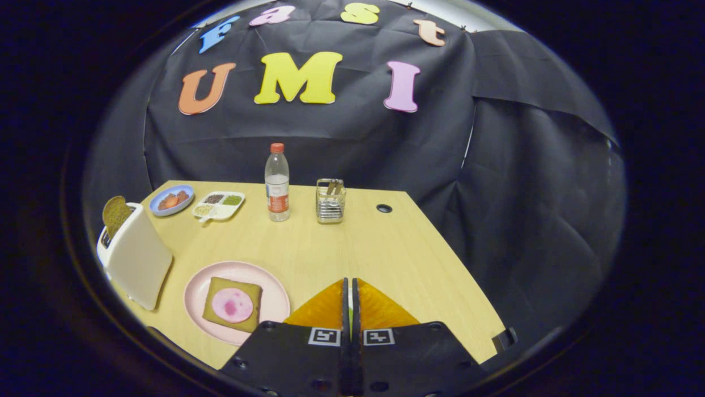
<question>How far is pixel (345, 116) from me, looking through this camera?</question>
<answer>It's roughly 721 millimeters from the lens.</answer>
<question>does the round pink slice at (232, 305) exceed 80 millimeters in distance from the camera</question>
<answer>yes</answer>
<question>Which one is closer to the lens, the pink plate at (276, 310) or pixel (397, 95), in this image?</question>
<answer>The pink plate at (276, 310) is closest.</answer>
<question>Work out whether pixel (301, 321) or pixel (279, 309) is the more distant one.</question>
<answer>My answer is pixel (279, 309).</answer>
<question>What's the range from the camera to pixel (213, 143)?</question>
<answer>Looks like 622 millimeters.</answer>
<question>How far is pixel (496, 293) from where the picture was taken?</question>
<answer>I'd say 510 millimeters.</answer>
